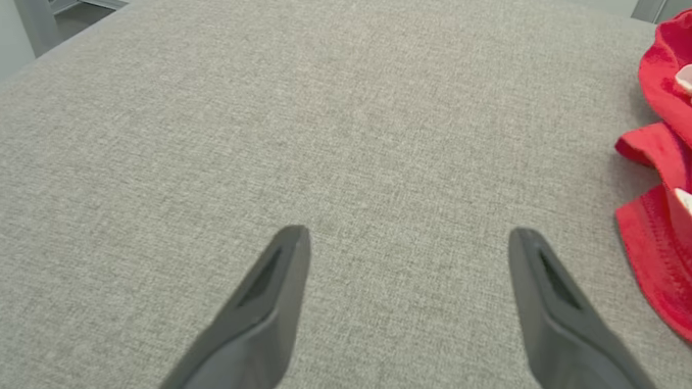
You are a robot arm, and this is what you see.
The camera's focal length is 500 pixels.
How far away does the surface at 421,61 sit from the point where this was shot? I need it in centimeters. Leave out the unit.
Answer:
29.1
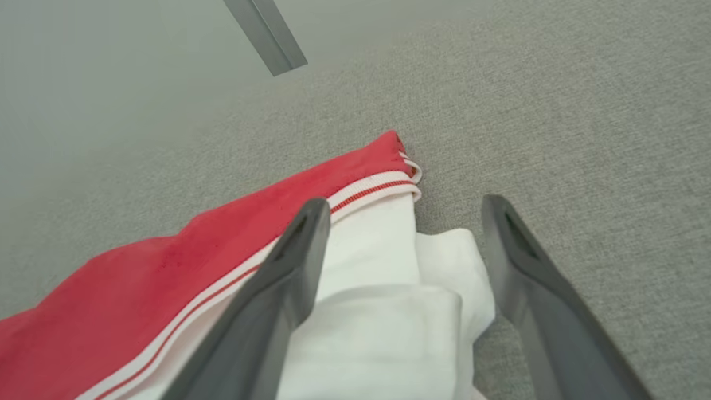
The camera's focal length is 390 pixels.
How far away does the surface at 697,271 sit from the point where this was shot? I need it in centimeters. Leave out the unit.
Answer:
12.3
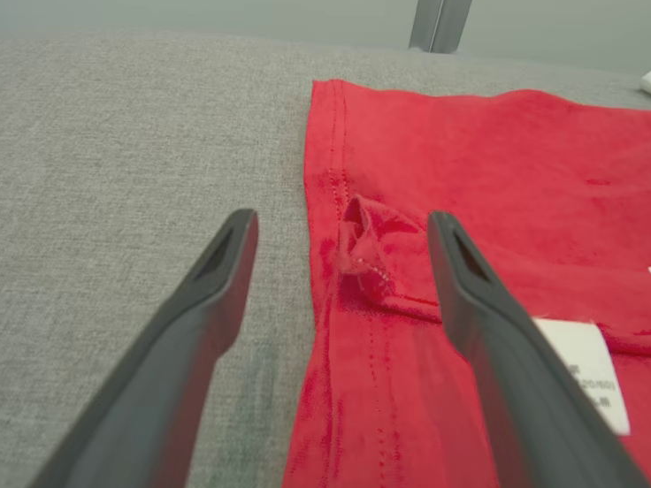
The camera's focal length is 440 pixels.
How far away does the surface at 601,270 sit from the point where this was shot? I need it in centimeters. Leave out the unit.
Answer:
15.7
